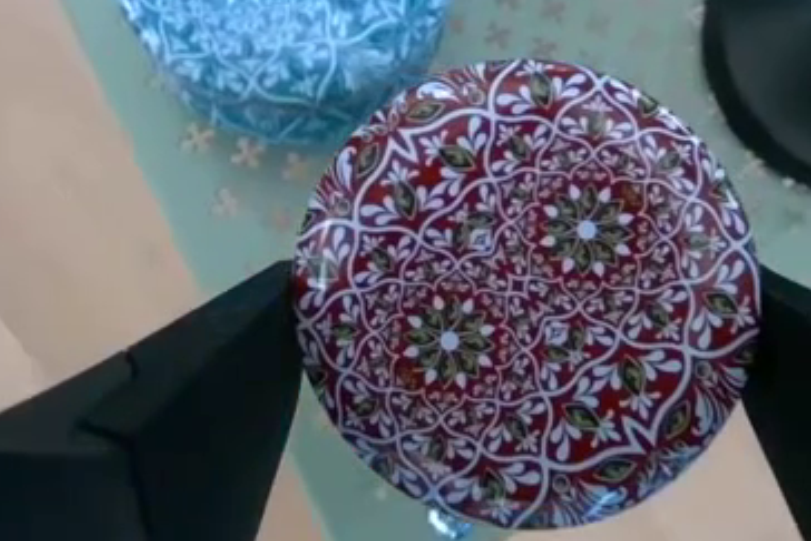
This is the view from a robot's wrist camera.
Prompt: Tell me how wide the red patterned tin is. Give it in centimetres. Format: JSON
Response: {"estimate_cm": 5.8}

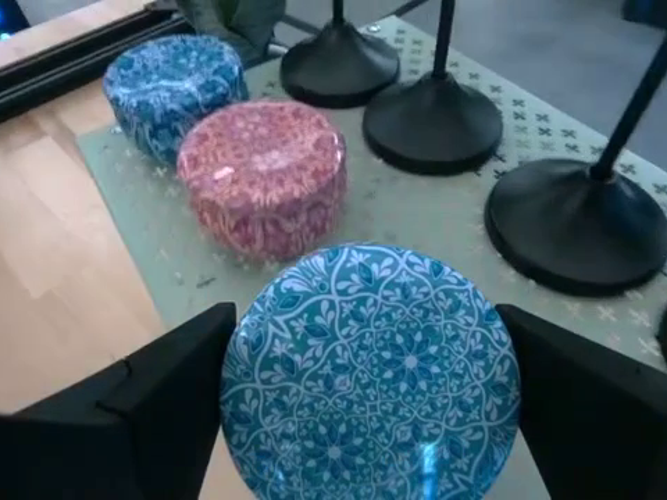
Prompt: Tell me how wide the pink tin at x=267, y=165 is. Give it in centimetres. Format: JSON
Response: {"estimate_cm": 5.8}

